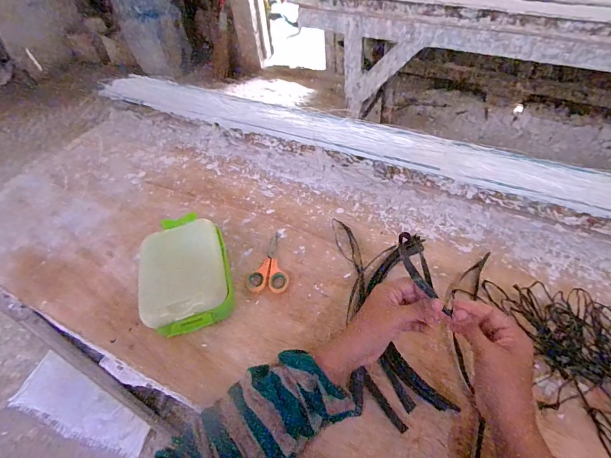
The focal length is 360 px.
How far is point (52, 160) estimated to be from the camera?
0.794 meters

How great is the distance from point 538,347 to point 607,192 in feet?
0.907

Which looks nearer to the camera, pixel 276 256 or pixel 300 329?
pixel 300 329

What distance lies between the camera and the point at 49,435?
117.6 centimetres

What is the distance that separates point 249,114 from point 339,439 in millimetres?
636

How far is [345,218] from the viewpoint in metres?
0.629

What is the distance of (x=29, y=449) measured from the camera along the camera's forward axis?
1.166 metres

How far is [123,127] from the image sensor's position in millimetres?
886

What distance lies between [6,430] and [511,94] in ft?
9.539

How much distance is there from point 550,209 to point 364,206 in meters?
0.298

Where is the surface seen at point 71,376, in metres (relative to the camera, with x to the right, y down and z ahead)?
(-0.812, 0.514, 1.267)

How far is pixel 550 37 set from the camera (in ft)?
3.756

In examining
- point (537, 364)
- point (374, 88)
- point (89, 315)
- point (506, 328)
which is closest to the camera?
point (506, 328)

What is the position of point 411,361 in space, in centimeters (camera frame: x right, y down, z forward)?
(13.5, 16.9, 46.0)

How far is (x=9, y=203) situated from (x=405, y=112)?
2104 millimetres

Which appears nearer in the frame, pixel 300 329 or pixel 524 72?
pixel 300 329

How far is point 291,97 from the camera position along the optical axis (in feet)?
8.397

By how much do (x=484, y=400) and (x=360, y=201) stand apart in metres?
0.384

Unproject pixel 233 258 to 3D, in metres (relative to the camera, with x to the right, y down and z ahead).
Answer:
(-0.116, 0.048, 0.586)

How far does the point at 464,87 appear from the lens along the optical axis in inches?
91.17

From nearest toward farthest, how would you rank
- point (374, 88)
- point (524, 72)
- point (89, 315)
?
point (89, 315), point (374, 88), point (524, 72)

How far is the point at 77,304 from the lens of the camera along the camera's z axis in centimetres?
54.7

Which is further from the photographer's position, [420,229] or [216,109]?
[216,109]
